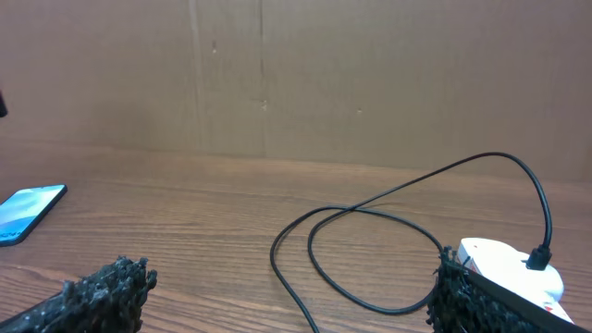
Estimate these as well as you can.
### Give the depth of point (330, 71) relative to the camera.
I'd estimate 57.3 cm.

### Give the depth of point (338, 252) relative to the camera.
I'd estimate 38.6 cm.

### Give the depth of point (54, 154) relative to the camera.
I'd estimate 68.3 cm.

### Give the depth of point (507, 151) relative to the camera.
I'd estimate 57.0 cm.

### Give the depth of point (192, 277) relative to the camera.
I'd estimate 34.5 cm.

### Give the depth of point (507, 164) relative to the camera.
I'd estimate 57.9 cm.

